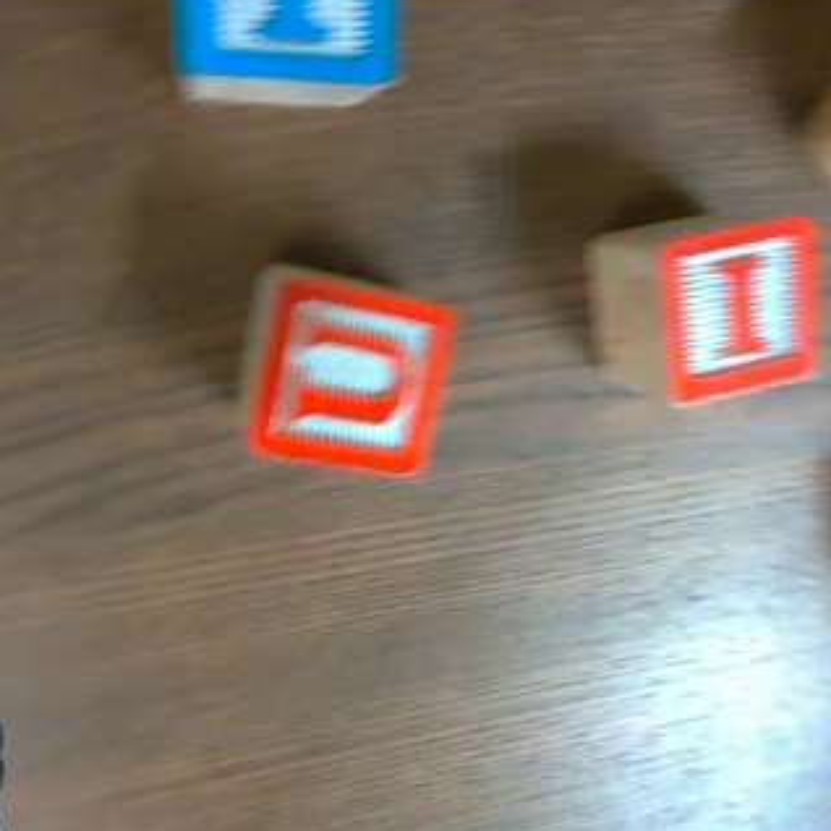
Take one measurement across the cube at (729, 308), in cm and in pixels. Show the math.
True span ≈ 4.3 cm
Endpoints: (591, 321), (815, 300)
Span in the image = √((815 - 591)² + (321 - 300)²) = 225 px
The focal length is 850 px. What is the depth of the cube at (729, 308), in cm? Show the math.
Distance = focal length × true span / span in the image = 850 × 4.3 / 225 = 16.2 cm
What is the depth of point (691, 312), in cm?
15.2
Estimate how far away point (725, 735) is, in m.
0.22
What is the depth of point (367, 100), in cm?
15.9
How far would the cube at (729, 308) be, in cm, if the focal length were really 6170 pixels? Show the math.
Distance = focal length × true span / span in the image = 6170 × 4.3 / 225 = 117.9 cm
